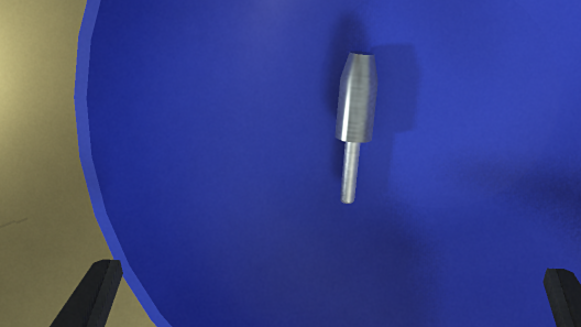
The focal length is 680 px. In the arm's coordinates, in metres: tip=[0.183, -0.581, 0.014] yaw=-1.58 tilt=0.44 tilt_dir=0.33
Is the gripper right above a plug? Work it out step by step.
Plug: at (355, 115)
Spot straight below the gripper: (359, 199)
Error right in the picture ~ 0.000 m
Error up in the picture ~ 0.026 m
Picture right, in the arm's axes = (cos(yaw), sin(yaw)) = (cos(-1.58), sin(-1.58)) = (-0.009, -1.000)
Picture up, in the arm's axes = (-sin(yaw), cos(yaw)) = (1.000, -0.009)
Move = error right * picture right + error up * picture up = 0.000 * (-0.009, -1.000) + 0.026 * (1.000, -0.009) = (0.026, 0.000) m
Goal = tip + move = (0.183, -0.581) + (0.026, 0.000) = (0.209, -0.581) m
Length of the move = sqrt(0.026**2 + 0.000**2) = 0.026 m
Lined up (within 0.02 m)? 0.026 >= 0.02, so no
